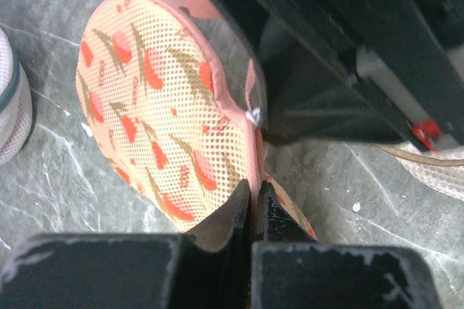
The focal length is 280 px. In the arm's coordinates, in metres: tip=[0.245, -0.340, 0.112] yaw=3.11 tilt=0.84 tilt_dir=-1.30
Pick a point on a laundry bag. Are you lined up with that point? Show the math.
Laundry bag: at (10, 87)
Going straight down, the gripper lands at: (301, 161)
Gap right in the picture: about -0.280 m
Gap up in the picture: about 0.066 m
Picture right, in the arm's axes = (cos(yaw), sin(yaw)) = (cos(3.11), sin(3.11)) = (-1.000, 0.032)
Picture up, in the arm's axes = (-sin(yaw), cos(yaw)) = (-0.032, -1.000)
Move = gap right * picture right + gap up * picture up = -0.280 * (-1.000, 0.032) + 0.066 * (-0.032, -1.000) = (0.278, -0.075) m
Goal = tip + move = (0.245, -0.340) + (0.278, -0.075) = (0.523, -0.415) m
Distance to move = sqrt(0.278^2 + (-0.075)^2) = 0.288 m
Lined up (within 0.02 m)? 0.288 >= 0.02, so no
